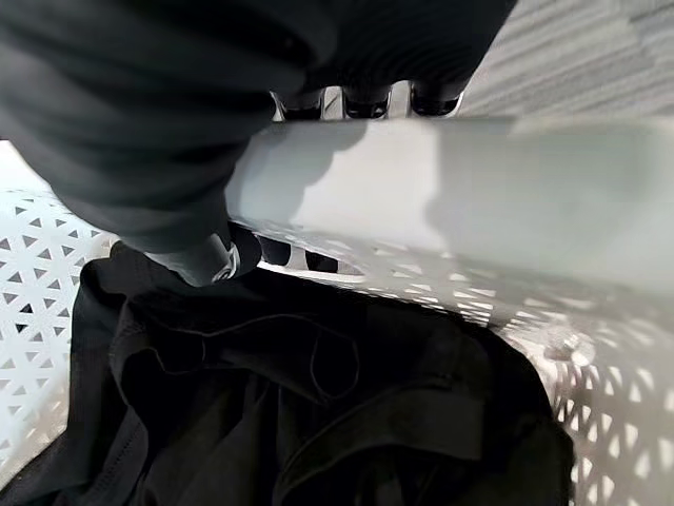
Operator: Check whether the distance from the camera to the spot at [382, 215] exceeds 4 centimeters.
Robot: Yep.
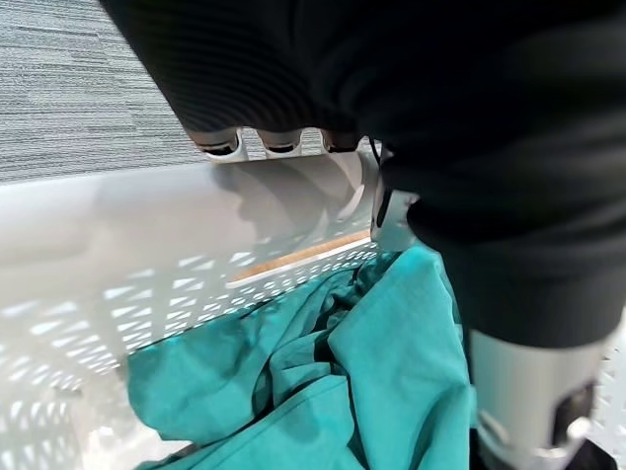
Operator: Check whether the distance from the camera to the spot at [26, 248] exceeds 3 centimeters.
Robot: Yep.
